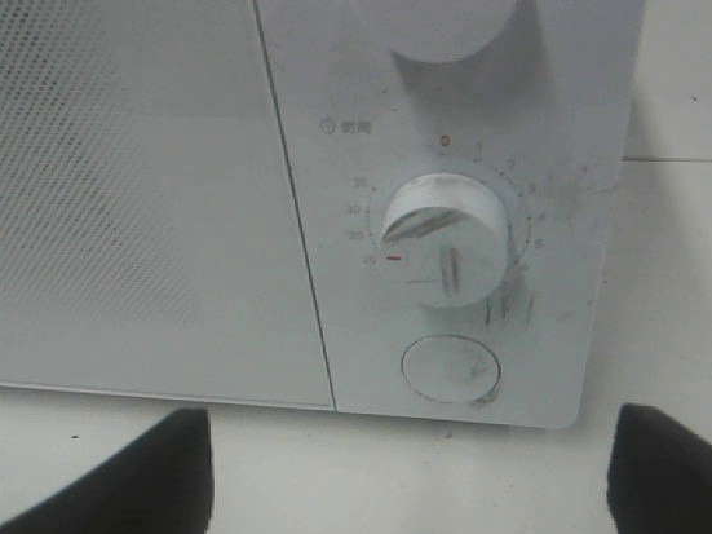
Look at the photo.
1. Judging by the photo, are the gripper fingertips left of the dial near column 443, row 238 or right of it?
Left
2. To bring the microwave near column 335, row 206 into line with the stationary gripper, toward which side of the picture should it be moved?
Right
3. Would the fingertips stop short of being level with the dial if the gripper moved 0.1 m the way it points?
No
